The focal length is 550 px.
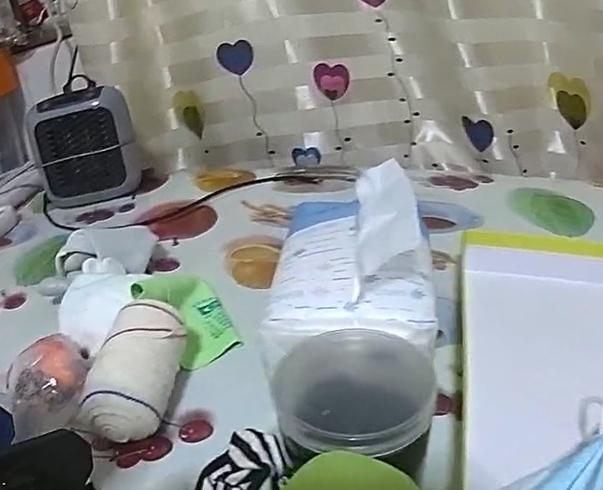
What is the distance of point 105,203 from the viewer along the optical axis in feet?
1.978

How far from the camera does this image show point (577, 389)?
0.917 ft

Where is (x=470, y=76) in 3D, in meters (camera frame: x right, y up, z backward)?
(0.214, 0.221, -0.655)

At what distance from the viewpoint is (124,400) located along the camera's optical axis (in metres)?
0.253

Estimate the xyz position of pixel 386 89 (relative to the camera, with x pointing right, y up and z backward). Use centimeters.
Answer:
(11.4, 20.9, -70.3)

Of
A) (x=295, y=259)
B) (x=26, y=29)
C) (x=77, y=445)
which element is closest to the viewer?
(x=77, y=445)

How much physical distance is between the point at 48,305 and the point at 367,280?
0.283 m

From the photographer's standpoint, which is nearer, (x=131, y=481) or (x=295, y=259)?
(x=131, y=481)

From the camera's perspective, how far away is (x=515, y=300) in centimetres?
36.1

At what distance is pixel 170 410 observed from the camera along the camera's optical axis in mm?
293

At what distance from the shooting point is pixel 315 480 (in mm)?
174

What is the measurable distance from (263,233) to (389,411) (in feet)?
0.981

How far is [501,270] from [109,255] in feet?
0.954

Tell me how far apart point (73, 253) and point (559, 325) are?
349mm

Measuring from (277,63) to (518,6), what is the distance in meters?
0.314

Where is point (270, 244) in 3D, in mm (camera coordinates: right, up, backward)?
(-26, 1, -464)

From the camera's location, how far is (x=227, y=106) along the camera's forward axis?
70.6 centimetres

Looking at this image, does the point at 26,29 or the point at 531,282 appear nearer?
the point at 531,282

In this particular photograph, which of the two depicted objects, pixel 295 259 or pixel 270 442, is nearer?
pixel 270 442

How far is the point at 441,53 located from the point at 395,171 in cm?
39.0

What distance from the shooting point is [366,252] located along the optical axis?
271 mm

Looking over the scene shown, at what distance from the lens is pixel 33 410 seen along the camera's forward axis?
0.951 ft

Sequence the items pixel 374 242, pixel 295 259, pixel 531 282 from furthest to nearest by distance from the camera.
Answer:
pixel 531 282 → pixel 295 259 → pixel 374 242
